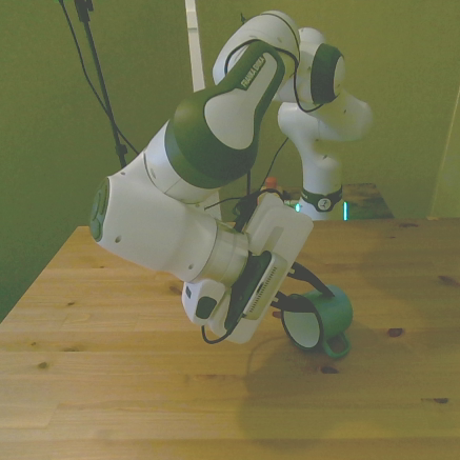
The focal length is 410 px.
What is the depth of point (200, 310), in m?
0.508
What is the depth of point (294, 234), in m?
0.534
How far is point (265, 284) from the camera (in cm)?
54.7
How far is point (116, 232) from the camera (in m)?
0.427
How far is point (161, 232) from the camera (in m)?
0.442
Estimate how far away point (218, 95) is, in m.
0.434
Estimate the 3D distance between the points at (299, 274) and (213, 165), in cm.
21.7
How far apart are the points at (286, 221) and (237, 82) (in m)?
0.174
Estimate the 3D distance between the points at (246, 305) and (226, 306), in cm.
2.7
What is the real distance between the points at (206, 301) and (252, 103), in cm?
24.1
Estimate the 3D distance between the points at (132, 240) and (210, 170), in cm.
11.1
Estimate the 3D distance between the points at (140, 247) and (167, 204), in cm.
5.6
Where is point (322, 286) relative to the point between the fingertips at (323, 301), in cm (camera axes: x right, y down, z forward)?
-0.5, -2.4, -2.6
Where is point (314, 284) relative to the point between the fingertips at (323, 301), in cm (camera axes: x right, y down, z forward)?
-1.9, -2.8, -3.3
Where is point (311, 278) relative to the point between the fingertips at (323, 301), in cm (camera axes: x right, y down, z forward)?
-2.4, -3.7, -3.9
